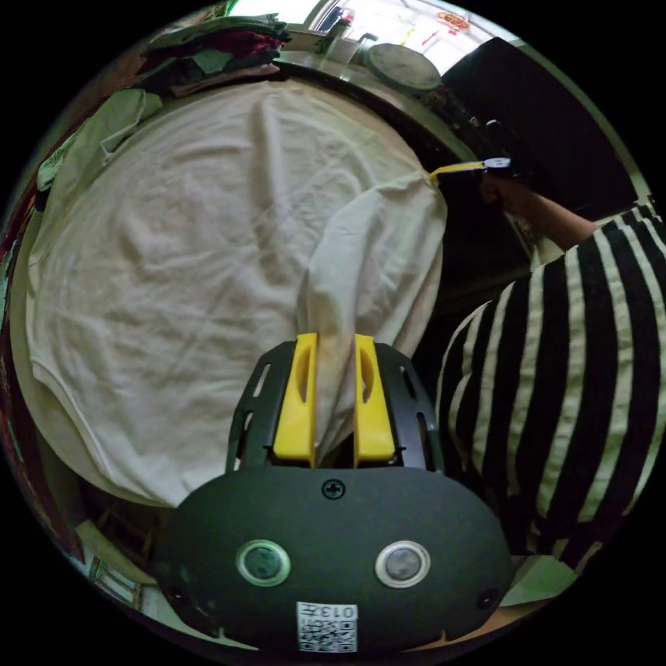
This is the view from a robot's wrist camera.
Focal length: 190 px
Compute the depth of the spot at [322, 176] in camera coordinates.
[a] 0.180 metres [b] 0.127 metres
a
Compute the depth of the spot at [271, 497] in camera coordinates.
[a] 0.085 metres [b] 0.042 metres
b
Compute the depth of the spot at [284, 207] in camera coordinates.
[a] 0.076 metres [b] 0.162 metres
b
